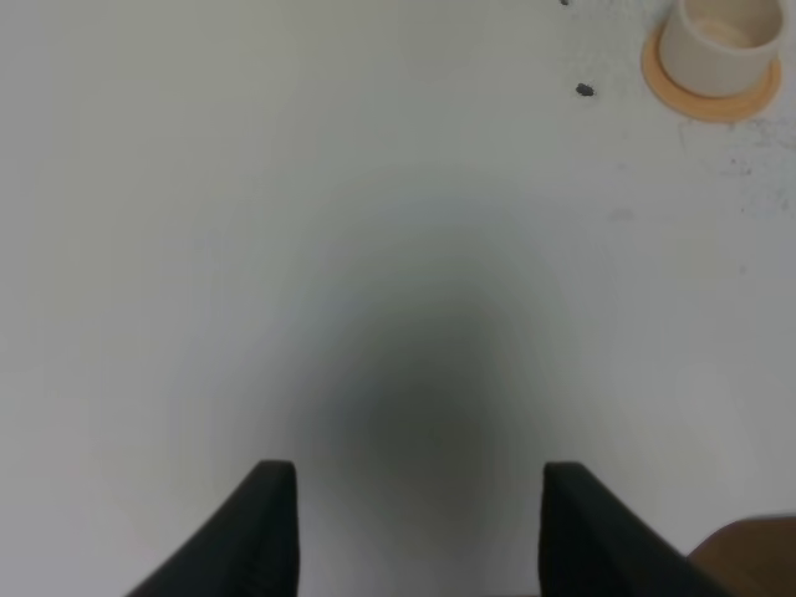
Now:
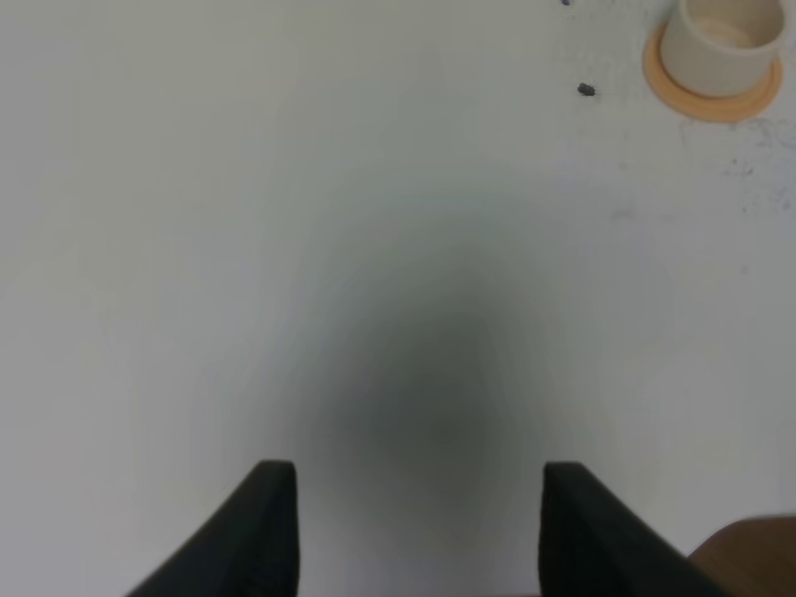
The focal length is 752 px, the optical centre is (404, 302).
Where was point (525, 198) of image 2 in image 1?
[524, 198]
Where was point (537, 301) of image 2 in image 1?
[536, 302]
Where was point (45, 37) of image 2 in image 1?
[44, 38]
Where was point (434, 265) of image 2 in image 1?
[433, 266]
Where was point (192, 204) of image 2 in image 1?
[191, 205]
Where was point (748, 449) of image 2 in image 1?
[746, 449]
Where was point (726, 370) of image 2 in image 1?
[725, 370]
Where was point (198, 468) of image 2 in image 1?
[197, 468]
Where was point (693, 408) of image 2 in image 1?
[691, 408]
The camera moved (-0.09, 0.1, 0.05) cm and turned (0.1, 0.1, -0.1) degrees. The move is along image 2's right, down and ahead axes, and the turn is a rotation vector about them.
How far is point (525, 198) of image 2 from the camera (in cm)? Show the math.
In image 1: (524, 198)
Lens distortion: small
Without the rotation = (524, 198) rotated by (-0.1, -0.1, 0.1) degrees = (523, 200)
Parallax in x = 523 - 525 = -2 px, too small to triangulate
Depth ≈ 34.3 cm
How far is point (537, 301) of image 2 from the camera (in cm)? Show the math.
In image 1: (536, 302)
Lens distortion: small
Without the rotation = (536, 302) rotated by (-0.1, -0.1, 0.1) degrees = (535, 304)
Parallax in y = 304 - 301 = 3 px, too small to triangulate
Depth ≈ 32.2 cm
